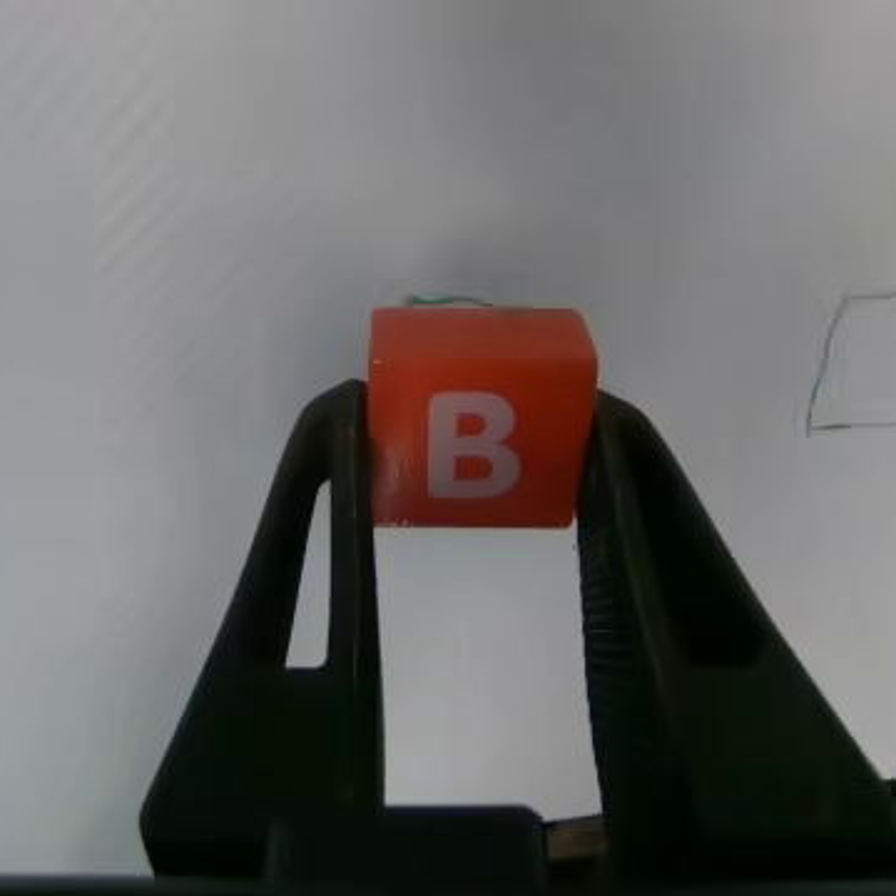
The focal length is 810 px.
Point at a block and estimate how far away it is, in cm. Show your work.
Pixel: (481, 372)
Edge pixels: (369, 416), (591, 416)
Size in the image = 591 − 369 = 222 px
Actual size ≈ 3.0 cm
Depth = focal length × actual size / size in the image = 810 × 3.0 / 222 = 10.9 cm
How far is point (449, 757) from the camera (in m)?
0.280
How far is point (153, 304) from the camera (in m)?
0.185
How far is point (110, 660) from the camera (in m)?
0.241
